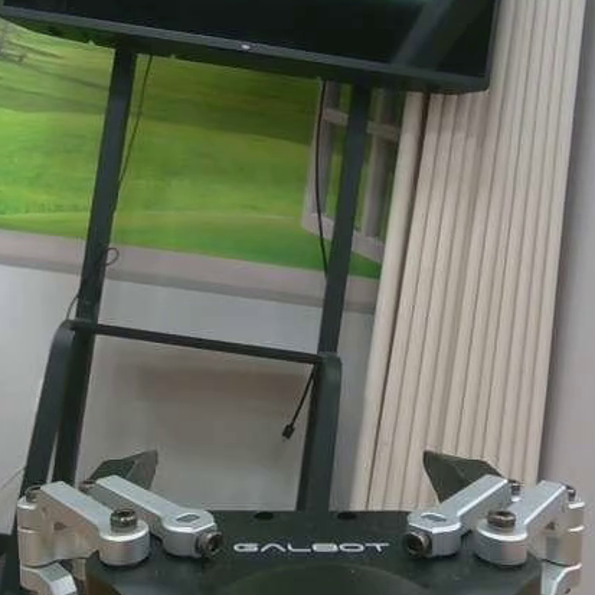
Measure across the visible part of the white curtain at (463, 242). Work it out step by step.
Physical size ≈ 32.1 cm
Edge pixels: (409, 236), (558, 255)
Size in the image = √((558 − 409)² + (255 − 236)²) = 150 px
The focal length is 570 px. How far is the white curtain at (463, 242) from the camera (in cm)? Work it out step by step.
Distance = focal length × physical size ÷ size in the image = 570 × 32.1 ÷ 150 = 122.0 cm
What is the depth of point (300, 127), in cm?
132.1
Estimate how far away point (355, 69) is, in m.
1.098
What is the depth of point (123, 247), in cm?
132.8
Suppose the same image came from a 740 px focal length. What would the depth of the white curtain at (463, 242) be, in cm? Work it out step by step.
Distance = focal length × physical size ÷ size in the image = 740 × 32.1 ÷ 150 = 158.4 cm
